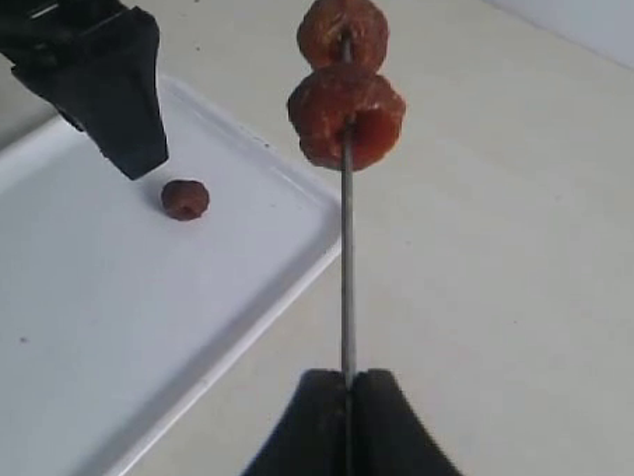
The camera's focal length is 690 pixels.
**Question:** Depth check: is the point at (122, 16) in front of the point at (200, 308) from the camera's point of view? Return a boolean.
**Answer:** true

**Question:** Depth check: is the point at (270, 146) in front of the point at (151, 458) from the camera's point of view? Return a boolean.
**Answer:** false

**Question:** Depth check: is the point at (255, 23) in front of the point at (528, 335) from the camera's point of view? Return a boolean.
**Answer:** false

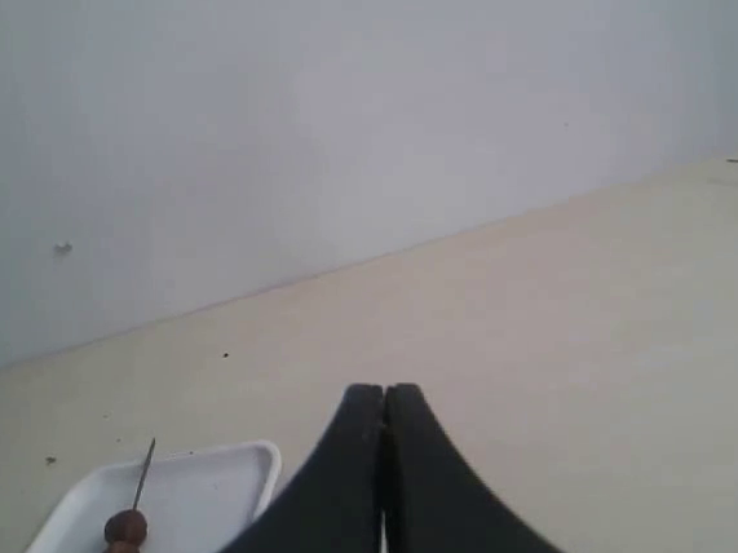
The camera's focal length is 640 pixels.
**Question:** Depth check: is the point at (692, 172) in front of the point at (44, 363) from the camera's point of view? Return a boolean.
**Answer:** true

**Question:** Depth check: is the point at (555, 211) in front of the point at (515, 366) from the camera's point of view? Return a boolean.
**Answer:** false

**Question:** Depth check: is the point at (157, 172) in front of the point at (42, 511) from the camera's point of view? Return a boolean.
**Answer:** false

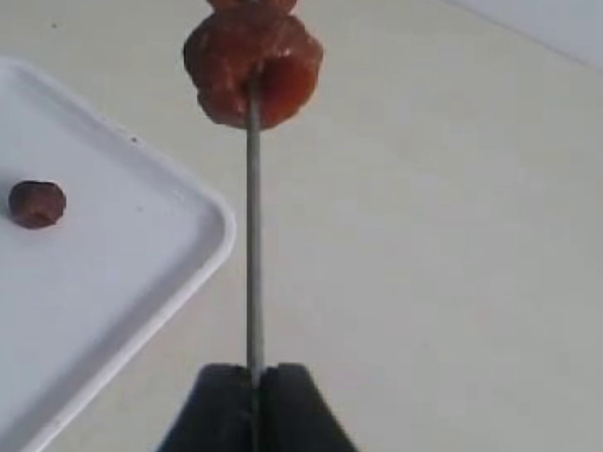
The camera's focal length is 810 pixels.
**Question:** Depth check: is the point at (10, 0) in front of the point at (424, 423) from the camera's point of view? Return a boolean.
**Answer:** false

